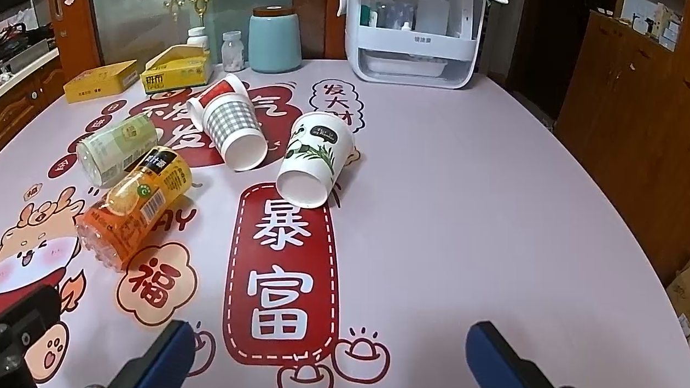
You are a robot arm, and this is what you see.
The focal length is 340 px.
Prompt: The orange juice bottle located at <138, 201> is the target. Which way does the panda cup located at <311, 162> have to move in the image to reach it, right or left?
Response: Left.

Prompt: In the photo, compared with the orange juice bottle located at <138, 201>, is the grey checked cup located at <234, 132> down or up?
Response: Up.

Prompt: the move from the orange juice bottle located at <138, 201> to the red cup located at <219, 97> in camera left/right, up/down, forward/back?
Response: Right: 3.8 cm / up: 13.9 cm / forward: 11.0 cm.

Prompt: Which direction, right or left, would a robot push the panda cup located at <311, 162> to get it to the pale green bottle located at <116, 146>?
Response: Left.

Prompt: Could you check if the grey checked cup located at <234, 132> is to the left or right of the pale green bottle located at <116, 146> in this image?
Response: Right.

